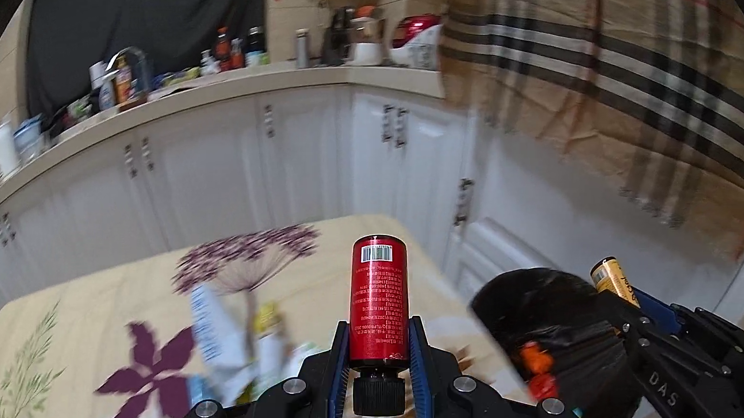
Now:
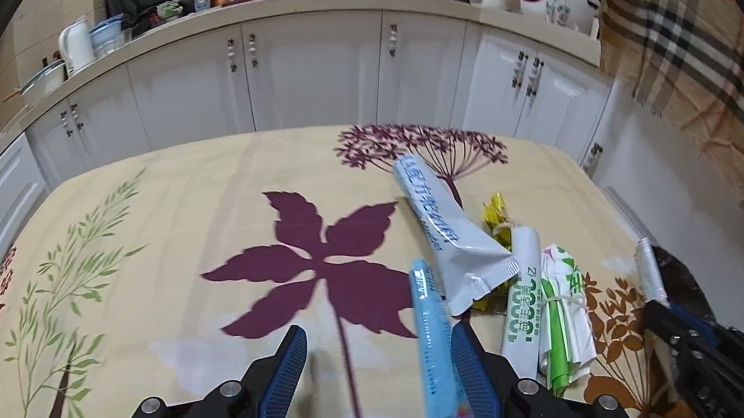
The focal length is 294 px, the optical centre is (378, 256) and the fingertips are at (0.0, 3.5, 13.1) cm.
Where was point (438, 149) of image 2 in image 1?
[249, 259]
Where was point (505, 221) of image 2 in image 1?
[265, 331]
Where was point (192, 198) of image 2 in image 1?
[87, 331]
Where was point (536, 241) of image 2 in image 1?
[277, 349]
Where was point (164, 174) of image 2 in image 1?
[70, 308]
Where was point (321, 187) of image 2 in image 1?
[159, 315]
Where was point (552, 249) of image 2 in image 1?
[301, 348]
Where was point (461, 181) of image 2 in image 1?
[257, 290]
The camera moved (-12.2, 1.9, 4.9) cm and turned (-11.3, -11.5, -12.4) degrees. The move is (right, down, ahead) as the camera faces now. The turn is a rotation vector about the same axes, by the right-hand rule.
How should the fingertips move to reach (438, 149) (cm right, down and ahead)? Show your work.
Match in image 1: (249, 259)
Lens distortion: too large to triangulate
Estimated depth ≈ 25.2 cm
Right of the camera ≈ 5.5 cm
Down from the camera ≈ -9.8 cm
From the fingertips = (right, down, depth) - fingertips = (5.5, -9.8, 25.2) - (0.0, 3.5, 13.1) = (5.5, -13.3, 12.1) cm
Would the fingertips close on that exact spot? no
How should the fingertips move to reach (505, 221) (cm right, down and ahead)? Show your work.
Match in image 1: (265, 331)
Lens distortion: too large to triangulate
Estimated depth ≈ 16.7 cm
Right of the camera ≈ 7.8 cm
Down from the camera ≈ -2.1 cm
From the fingertips = (right, down, depth) - fingertips = (7.8, -2.1, 16.7) - (0.0, 3.5, 13.1) = (7.8, -5.6, 3.6) cm
Would the fingertips close on that exact spot? no
